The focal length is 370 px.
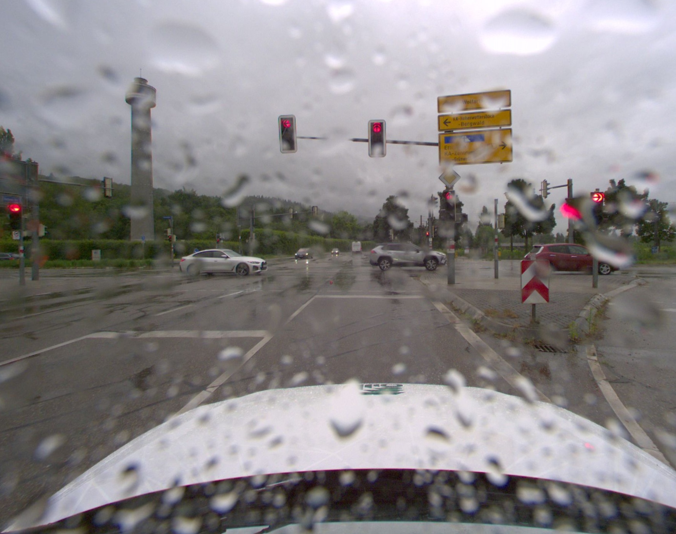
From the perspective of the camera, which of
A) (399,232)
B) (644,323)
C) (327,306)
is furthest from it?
(399,232)

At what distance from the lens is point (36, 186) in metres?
20.5

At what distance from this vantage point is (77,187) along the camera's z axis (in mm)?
22821

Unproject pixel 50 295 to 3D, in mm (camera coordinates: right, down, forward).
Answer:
(-10576, 971, 14807)

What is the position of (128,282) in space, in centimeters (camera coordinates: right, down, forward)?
(-1024, 69, 1939)

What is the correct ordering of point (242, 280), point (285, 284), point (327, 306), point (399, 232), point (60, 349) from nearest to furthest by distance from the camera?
point (60, 349), point (327, 306), point (285, 284), point (242, 280), point (399, 232)

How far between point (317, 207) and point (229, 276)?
80.3 feet

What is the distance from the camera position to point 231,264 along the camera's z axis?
2045 cm

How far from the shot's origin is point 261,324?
7.48 meters

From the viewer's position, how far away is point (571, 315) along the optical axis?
244 inches

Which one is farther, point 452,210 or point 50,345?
point 452,210

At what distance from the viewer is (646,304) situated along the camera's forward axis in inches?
359

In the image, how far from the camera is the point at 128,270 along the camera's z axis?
3302cm

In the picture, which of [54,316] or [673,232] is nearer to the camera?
[54,316]

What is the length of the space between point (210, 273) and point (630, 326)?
1873 centimetres

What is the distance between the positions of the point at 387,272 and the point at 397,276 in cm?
60

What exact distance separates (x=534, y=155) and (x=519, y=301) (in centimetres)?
855

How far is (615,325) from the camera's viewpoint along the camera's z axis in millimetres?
6809

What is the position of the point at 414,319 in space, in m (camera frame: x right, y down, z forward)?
(1.59, 1.05, 7.63)

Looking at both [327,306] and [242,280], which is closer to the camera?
[327,306]

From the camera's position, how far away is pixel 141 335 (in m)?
7.05

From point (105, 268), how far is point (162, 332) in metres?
31.3

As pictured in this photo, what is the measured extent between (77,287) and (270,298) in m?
11.2
